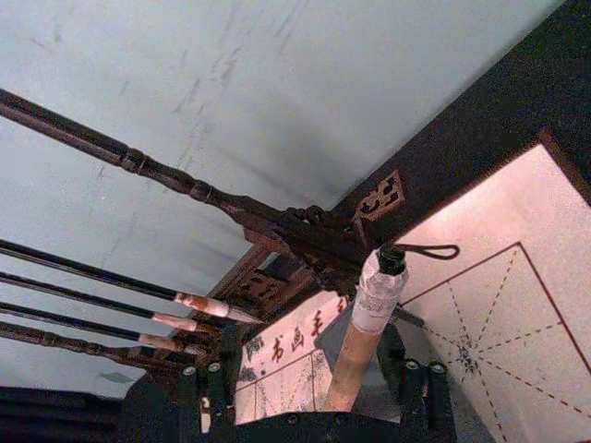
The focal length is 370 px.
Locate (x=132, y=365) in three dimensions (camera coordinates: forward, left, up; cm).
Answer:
(37.7, 16.8, -15.0)

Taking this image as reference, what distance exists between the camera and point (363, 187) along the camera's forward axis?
1.198 ft

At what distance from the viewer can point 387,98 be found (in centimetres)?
30.6

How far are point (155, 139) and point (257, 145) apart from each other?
0.091 metres

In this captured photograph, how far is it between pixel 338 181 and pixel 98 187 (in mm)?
246

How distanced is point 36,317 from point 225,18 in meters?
0.274

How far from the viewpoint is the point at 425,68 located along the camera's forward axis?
0.940ft

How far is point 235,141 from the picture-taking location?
332 mm

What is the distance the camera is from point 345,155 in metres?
0.351

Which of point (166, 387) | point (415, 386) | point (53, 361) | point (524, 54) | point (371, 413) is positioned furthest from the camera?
point (53, 361)

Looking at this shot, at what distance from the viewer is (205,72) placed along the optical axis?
28.1 centimetres

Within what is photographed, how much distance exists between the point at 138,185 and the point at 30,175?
10.2cm

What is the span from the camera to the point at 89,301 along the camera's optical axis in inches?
11.12

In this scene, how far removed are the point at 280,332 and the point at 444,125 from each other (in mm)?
259

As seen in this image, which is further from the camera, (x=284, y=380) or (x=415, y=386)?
(x=284, y=380)

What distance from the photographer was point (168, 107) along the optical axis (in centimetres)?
30.3

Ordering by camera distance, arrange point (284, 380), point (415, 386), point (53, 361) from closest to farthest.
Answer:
point (415, 386)
point (284, 380)
point (53, 361)

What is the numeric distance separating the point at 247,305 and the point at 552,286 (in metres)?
0.218

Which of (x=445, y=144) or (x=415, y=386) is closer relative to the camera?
(x=415, y=386)

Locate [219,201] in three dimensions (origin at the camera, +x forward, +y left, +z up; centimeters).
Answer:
(22.5, 4.6, 1.2)

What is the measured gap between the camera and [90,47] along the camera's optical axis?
262 millimetres

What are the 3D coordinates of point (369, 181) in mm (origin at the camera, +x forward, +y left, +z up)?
(360, -76, 40)
